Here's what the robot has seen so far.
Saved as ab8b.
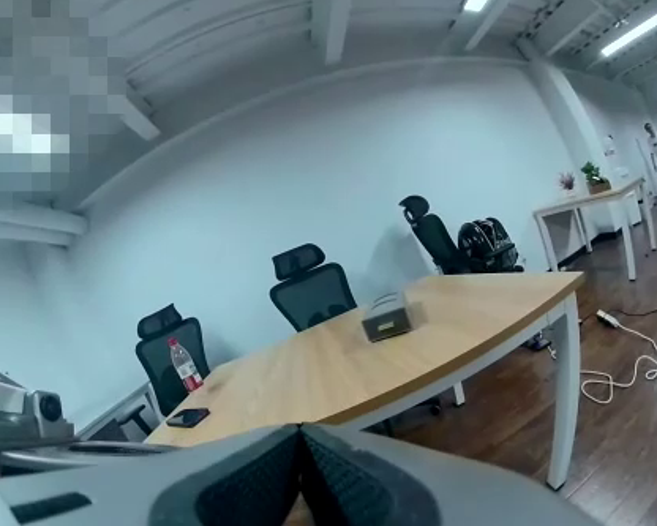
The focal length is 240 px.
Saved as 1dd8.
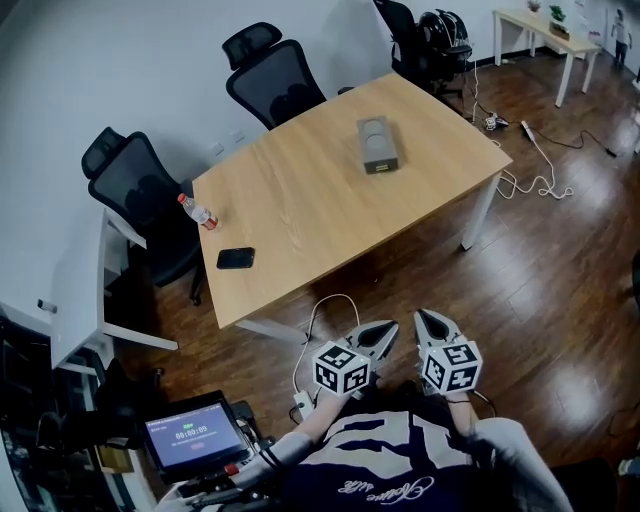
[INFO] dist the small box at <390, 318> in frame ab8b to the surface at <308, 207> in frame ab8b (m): 1.52
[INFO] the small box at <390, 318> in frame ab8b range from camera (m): 0.58
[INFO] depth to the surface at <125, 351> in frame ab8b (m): 1.63
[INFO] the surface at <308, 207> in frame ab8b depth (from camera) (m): 1.95
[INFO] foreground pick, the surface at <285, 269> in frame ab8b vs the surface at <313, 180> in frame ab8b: surface at <285, 269> in frame ab8b
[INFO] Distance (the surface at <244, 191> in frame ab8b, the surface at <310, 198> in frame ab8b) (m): 0.55
